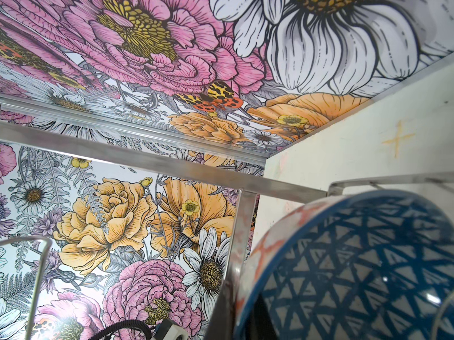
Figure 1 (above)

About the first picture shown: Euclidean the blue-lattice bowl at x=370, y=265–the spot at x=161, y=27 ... 28.9 centimetres
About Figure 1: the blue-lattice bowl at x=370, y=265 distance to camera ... 10.9 centimetres
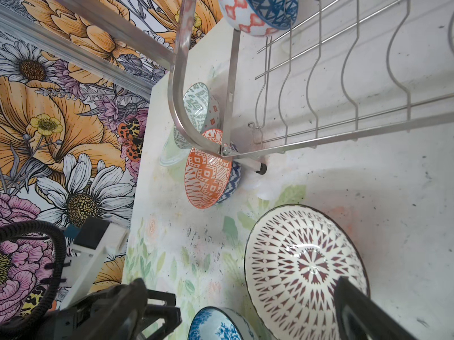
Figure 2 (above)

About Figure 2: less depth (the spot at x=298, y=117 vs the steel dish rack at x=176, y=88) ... the steel dish rack at x=176, y=88
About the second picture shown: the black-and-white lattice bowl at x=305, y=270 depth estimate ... 19.1 centimetres
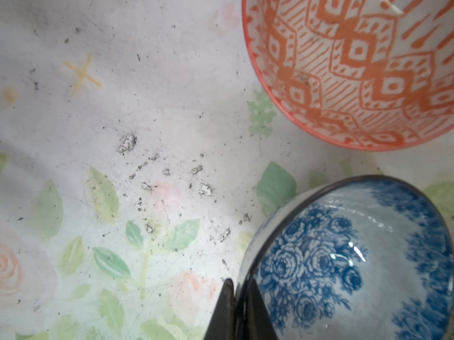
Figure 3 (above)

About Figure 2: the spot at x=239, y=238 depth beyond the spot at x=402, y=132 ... 12.2 centimetres
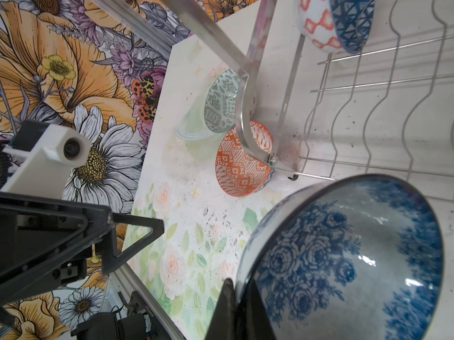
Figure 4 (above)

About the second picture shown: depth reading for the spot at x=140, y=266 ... 53.7 centimetres
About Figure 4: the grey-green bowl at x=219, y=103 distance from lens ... 40.9 centimetres
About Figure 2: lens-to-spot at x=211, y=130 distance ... 30.3 centimetres
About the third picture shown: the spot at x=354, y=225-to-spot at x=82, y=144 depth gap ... 4.0 centimetres
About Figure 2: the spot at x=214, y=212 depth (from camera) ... 34.4 centimetres
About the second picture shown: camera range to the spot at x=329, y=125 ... 21.8 centimetres
